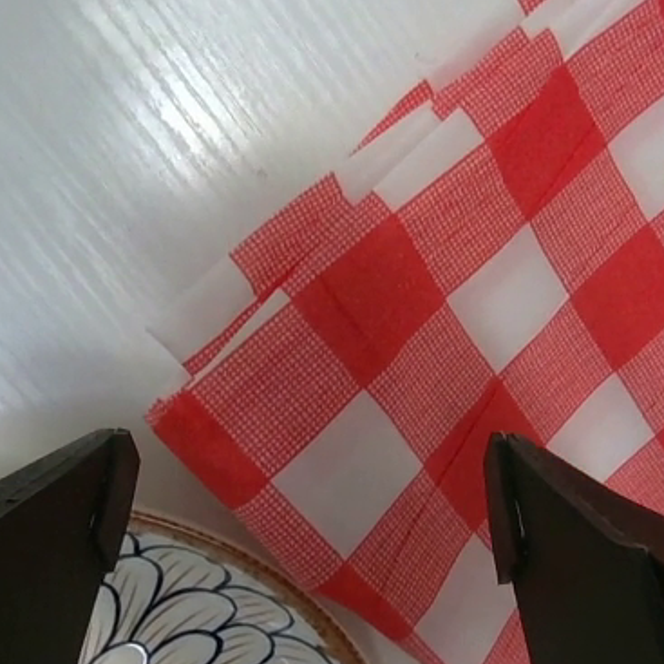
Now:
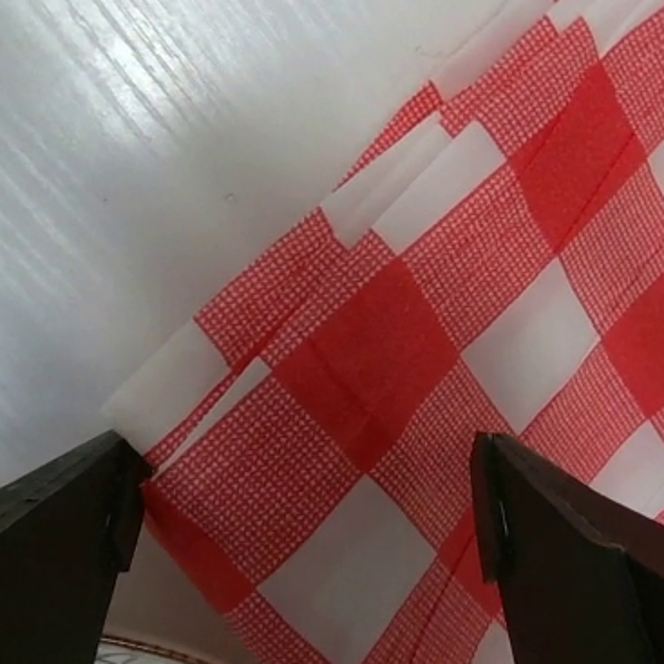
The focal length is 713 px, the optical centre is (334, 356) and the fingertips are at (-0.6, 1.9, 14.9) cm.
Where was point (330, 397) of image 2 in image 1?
[336, 323]
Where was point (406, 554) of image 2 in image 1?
[396, 460]
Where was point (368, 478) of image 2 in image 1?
[365, 393]
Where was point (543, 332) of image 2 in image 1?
[518, 286]
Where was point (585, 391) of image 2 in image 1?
[557, 342]
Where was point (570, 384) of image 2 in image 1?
[543, 334]
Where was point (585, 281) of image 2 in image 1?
[554, 246]
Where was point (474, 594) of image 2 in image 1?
[457, 507]
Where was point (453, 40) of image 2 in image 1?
[445, 48]
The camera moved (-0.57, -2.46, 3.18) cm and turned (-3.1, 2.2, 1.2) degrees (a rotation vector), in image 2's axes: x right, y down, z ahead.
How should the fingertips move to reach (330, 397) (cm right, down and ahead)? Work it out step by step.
Match in image 1: (336, 323)
Lens distortion: small
Without the rotation = (336, 323) rotated by (3.1, -2.2, -1.2) degrees = (307, 284)
Disparity in y = 284 − 397 = -113 px
Pixels from centre = 284 − 356 = -72 px
Depth = (focal length × move down − pixels from centre × move ahead) ÷ disparity = (713 × (-2.46) − (-72) × 3.18) ÷ (-113) = (-1753.98 − (-228.96)) ÷ (-113) = -1525.02 ÷ (-113) = 13.5 cm
Right of the camera = (x − centre x) × depth ÷ focal length = (330 − 334) × 13.5 ÷ 713 = -0.1 cm
Down from the camera = (y − centre y) × depth ÷ focal length = (397 − 356) × 13.5 ÷ 713 = 0.8 cm
From the fingertips = (right, down, depth) − fingertips = (-0.1, 0.8, 13.5) − (-0.6, 1.9, 14.9) = (0.5, -1.1, -1.4) cm
If I closed now, would that point be between the fingertips? no
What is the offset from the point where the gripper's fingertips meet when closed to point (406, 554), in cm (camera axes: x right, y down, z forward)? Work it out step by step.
Match in image 1: (396, 460)
Lens distortion: small
Without the rotation = (396, 460) rotated by (3.1, -2.2, -1.2) degrees = (370, 420)
Disparity in y = 420 − 554 = -134 px
Pixels from centre = 420 − 356 = 64 px
Depth = (focal length × move down − pixels from centre × move ahead) ÷ disparity = (713 × (-2.46) − 64 × 3.18) ÷ (-134) = (-1753.98 − 203.52) ÷ (-134) = -1957.5 ÷ (-134) = 14.6 cm
Right of the camera = (x − centre x) × depth ÷ focal length = (406 − 334) × 14.6 ÷ 713 = 1.5 cm
Down from the camera = (y − centre y) × depth ÷ focal length = (554 − 356) × 14.6 ÷ 713 = 4.1 cm
From the fingertips = (right, down, depth) − fingertips = (1.5, 4.1, 14.6) − (-0.6, 1.9, 14.9) = (2.1, 2.2, -0.3) cm
If I closed now, would that point be between the fingertips? maybe
